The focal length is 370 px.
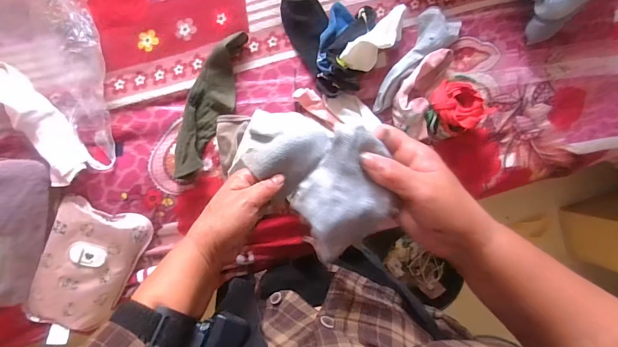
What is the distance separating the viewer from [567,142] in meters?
0.776

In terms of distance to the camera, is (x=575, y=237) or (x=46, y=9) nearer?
(x=46, y=9)

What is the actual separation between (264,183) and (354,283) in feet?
0.515

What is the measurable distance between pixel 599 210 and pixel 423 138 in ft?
3.026

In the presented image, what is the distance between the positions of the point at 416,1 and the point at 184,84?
18.81 inches

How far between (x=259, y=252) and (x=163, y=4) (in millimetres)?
505

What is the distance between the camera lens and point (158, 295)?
305 millimetres

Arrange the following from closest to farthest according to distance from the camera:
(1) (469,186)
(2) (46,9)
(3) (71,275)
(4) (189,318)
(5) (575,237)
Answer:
(4) (189,318) → (2) (46,9) → (3) (71,275) → (1) (469,186) → (5) (575,237)

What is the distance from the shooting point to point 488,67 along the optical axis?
73.9 centimetres

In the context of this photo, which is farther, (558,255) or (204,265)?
(558,255)

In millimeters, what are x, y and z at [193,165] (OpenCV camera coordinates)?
(-207, -15, 667)

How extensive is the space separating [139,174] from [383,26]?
525 millimetres

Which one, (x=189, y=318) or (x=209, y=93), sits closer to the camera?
(x=189, y=318)

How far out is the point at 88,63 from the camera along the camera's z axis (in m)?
0.646

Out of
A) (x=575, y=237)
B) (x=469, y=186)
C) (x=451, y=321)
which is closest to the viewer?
(x=451, y=321)

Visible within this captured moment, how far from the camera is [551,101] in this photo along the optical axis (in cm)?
75.8

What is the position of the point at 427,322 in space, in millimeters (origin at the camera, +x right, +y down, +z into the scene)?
(121, 152, 379)

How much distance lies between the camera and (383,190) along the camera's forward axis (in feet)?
0.903

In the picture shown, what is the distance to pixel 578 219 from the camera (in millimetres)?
1294

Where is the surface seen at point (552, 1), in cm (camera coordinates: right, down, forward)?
(43.0, -30.3, 64.9)

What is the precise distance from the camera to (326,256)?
449mm

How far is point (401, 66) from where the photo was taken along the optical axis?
2.265 ft

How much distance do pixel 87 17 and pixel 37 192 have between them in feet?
1.023
